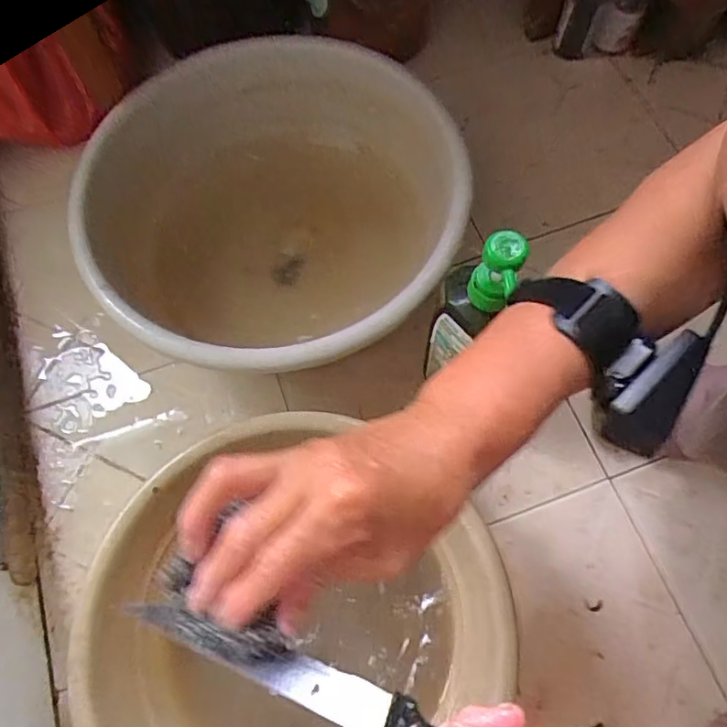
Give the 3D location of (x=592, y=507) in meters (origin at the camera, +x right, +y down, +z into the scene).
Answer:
(0.240, 0.151, 0.573)

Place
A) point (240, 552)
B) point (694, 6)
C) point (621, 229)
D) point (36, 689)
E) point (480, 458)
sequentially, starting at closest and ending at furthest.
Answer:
1. point (240, 552)
2. point (480, 458)
3. point (621, 229)
4. point (36, 689)
5. point (694, 6)

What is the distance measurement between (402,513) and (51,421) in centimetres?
52.9

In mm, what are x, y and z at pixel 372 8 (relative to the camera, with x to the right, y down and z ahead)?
(11, -445, 688)

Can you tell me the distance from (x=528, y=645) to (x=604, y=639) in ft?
0.243

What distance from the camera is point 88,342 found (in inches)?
25.90

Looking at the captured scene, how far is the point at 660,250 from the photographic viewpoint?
0.286 m

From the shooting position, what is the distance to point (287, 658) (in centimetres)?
24.7

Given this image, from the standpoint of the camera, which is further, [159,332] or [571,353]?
[159,332]

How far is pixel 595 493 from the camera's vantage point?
0.579 meters

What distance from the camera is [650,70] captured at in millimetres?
763

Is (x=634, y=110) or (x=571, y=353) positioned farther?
(x=634, y=110)

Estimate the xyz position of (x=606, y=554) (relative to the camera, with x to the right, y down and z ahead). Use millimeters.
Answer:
(246, 193, 555)

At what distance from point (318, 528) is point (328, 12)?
0.701 meters

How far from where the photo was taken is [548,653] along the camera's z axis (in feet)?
1.702

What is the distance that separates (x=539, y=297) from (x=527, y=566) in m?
0.354

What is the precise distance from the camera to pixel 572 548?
1.825 feet

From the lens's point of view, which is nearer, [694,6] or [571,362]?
[571,362]

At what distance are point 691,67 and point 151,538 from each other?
2.987 ft

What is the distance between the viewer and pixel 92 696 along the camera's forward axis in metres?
0.421

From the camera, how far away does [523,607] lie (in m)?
0.531

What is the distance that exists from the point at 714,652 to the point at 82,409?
0.696 metres

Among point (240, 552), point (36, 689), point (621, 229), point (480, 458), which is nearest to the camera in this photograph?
point (240, 552)
